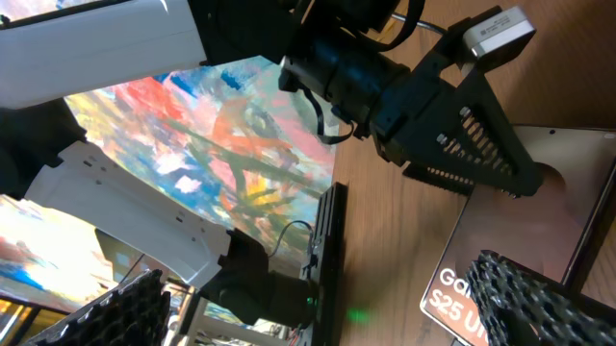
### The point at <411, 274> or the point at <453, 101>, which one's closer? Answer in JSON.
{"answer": "point at <453, 101>"}

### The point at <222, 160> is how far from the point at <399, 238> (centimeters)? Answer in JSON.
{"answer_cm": 92.1}

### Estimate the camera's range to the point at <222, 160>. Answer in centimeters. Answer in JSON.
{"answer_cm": 116.3}

